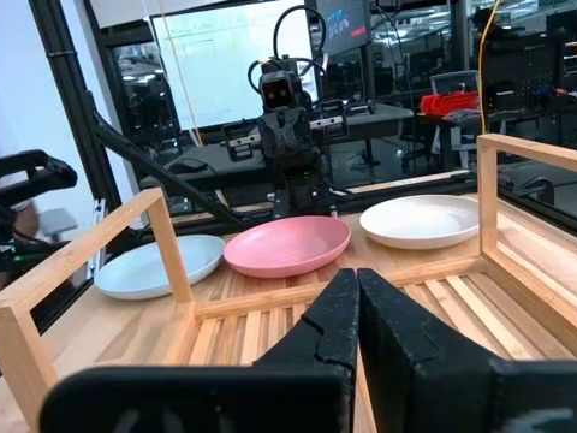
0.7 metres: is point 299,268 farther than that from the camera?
No
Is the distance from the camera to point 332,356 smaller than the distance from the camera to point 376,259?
Yes
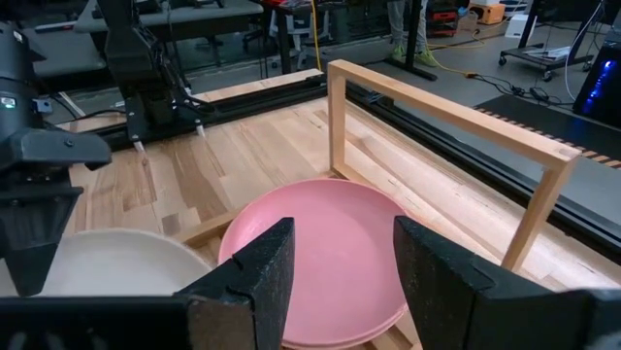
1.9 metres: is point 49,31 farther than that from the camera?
No
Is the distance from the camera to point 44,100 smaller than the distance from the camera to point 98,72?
Yes
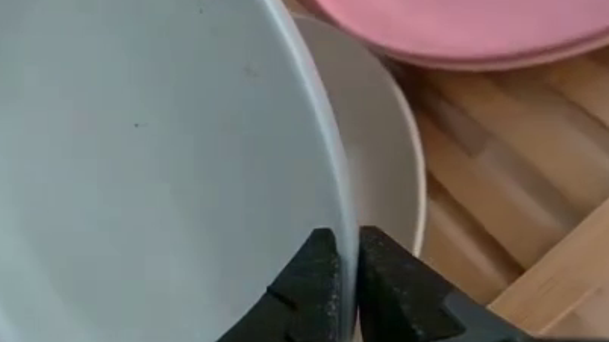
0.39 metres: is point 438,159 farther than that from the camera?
No
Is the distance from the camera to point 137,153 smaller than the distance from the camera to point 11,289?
Yes
